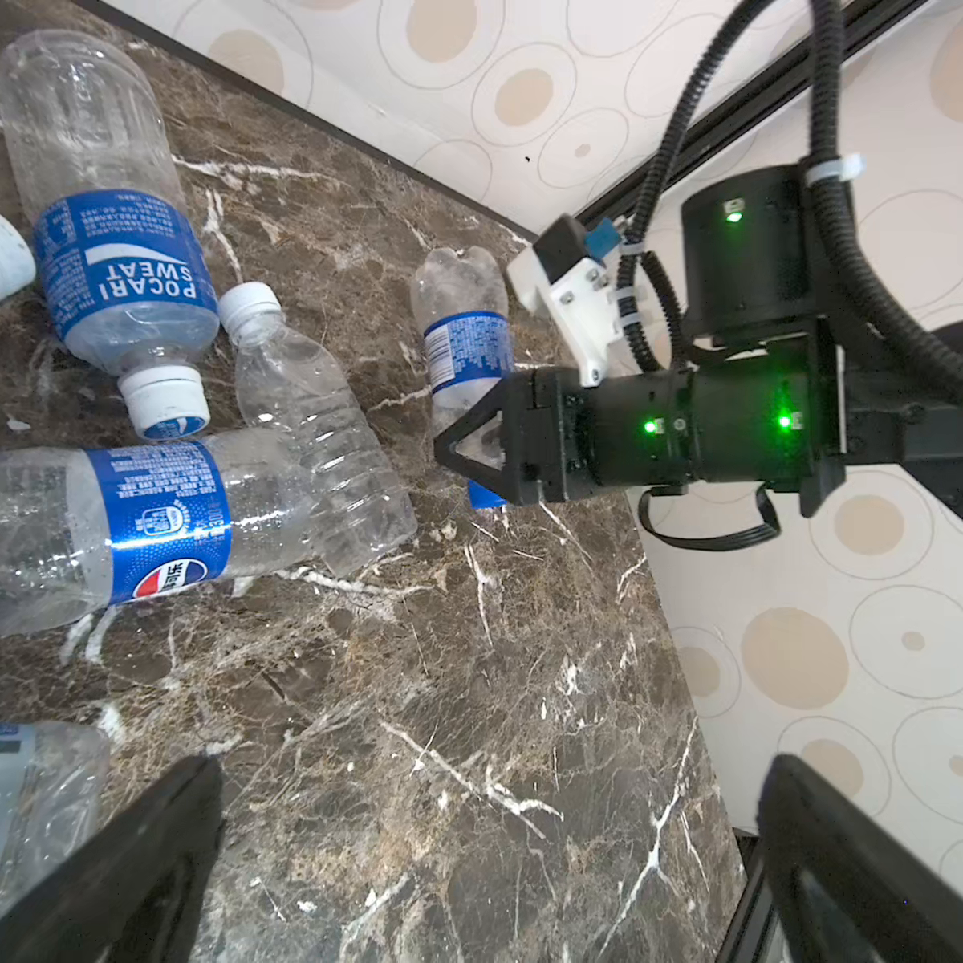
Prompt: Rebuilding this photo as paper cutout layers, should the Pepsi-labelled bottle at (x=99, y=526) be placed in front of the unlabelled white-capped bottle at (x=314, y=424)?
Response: yes

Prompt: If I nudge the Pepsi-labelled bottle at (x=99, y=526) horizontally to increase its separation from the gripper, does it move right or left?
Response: left

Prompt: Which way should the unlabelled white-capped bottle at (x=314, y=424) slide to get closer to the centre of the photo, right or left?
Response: right

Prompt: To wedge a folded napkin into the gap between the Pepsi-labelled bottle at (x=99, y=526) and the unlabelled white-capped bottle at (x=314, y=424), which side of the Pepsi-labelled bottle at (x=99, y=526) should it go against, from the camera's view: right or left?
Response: right

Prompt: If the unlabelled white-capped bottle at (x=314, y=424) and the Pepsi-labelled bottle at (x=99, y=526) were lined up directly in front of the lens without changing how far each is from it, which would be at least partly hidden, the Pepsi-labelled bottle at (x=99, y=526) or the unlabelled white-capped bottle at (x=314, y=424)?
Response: the unlabelled white-capped bottle

